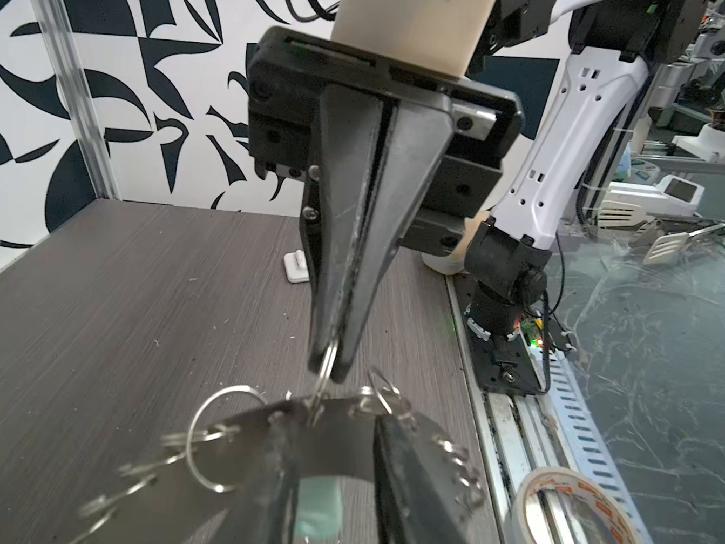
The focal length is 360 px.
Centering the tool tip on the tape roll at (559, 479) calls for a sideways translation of 20.9 cm to the right.
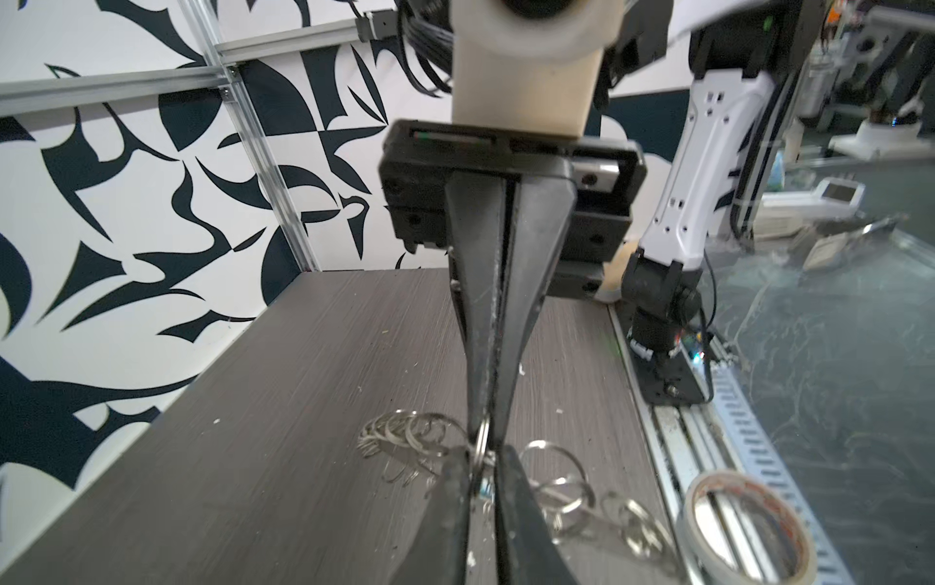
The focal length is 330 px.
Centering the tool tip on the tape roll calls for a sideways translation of 23.7 cm to the right.
